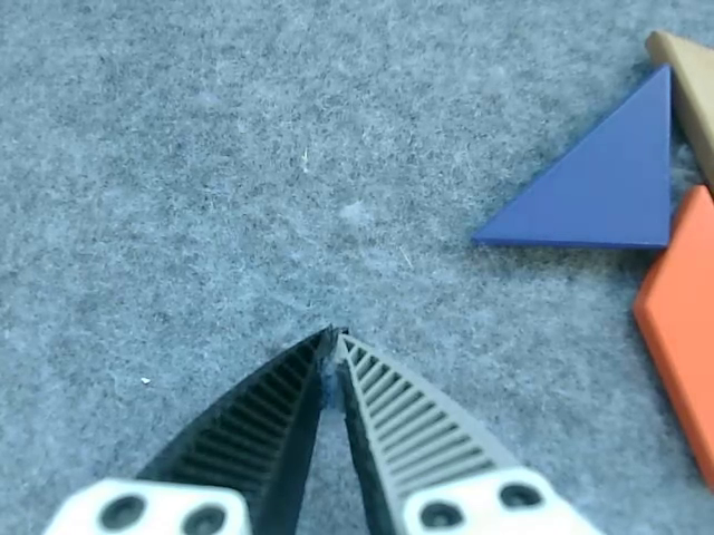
- For this image, is the dark blue triangle at (602, 184) less than 2 in away from the camera? Return JSON.
- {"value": false}
- Estimate the real-world distance between point (414, 342) and the dark blue triangle at (602, 184). Report lengths in inches. Return JSON.
- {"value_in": 2.5}
- From this vantage point, how far off is point (327, 178), in inches? Return JSON.
- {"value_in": 5.8}
- What's the range from the camera to point (70, 439), in inches? Return JSON.
- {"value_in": 6.0}
